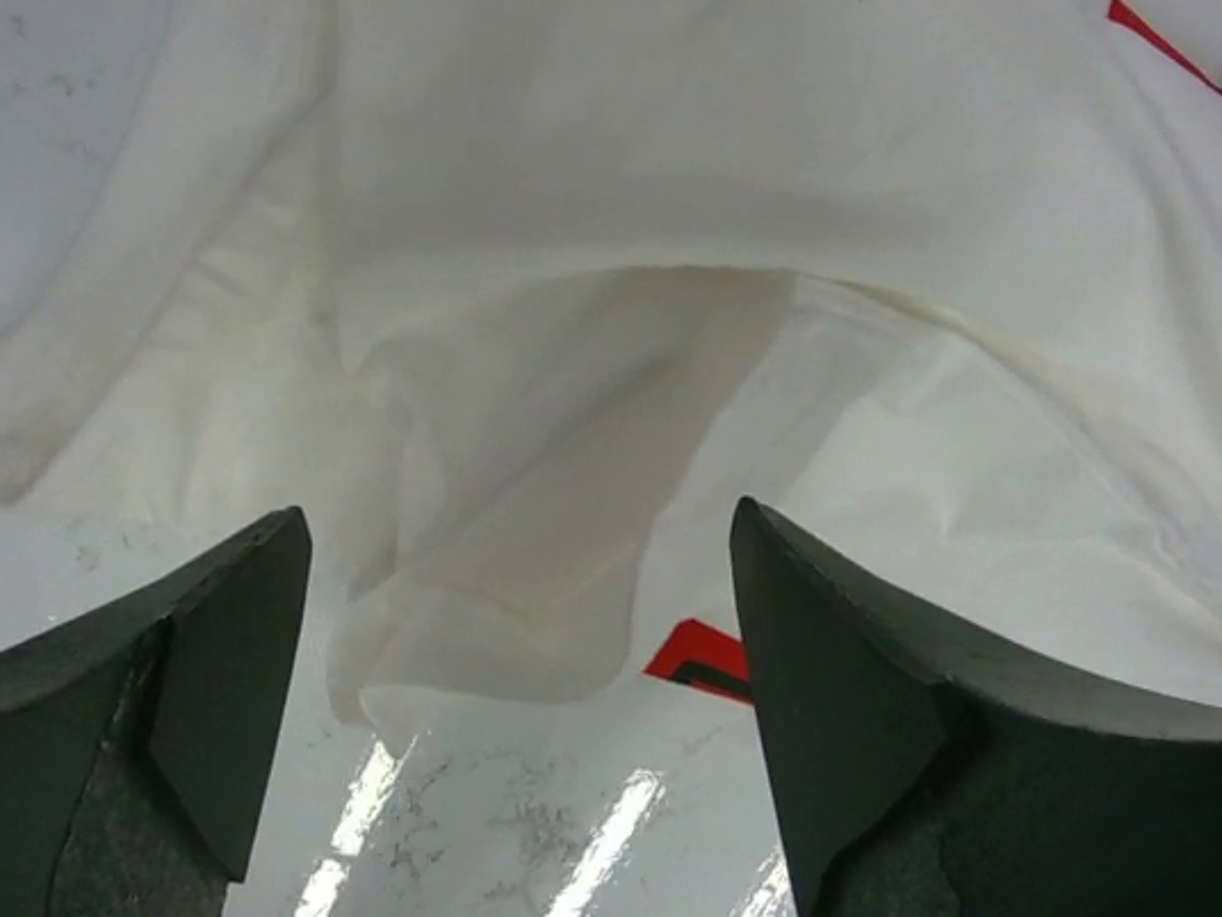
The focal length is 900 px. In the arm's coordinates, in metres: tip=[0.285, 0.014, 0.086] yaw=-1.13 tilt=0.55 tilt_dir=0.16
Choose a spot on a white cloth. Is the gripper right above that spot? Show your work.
White cloth: pixel (555, 211)
Where the gripper would land: (467, 391)
Error right in the picture ≈ 0.020 m
Error up in the picture ≈ 0.043 m
Picture right, in the arm's axes = (cos(yaw), sin(yaw)) = (cos(-1.13), sin(-1.13)) = (0.427, -0.904)
Picture up, in the arm's axes = (-sin(yaw), cos(yaw)) = (0.904, 0.427)
Move = error right × picture right + error up × picture up = 0.020 × (0.427, -0.904) + 0.043 × (0.904, 0.427) = (0.047, 0.000) m
Target = tip + move = (0.285, 0.014) + (0.047, 0.000) = (0.332, 0.014) m
Distance to move = √(0.047² + 0.000²) = 0.047 m
Lined up (within 0.02 m)? 0.047 ≥ 0.02, so no
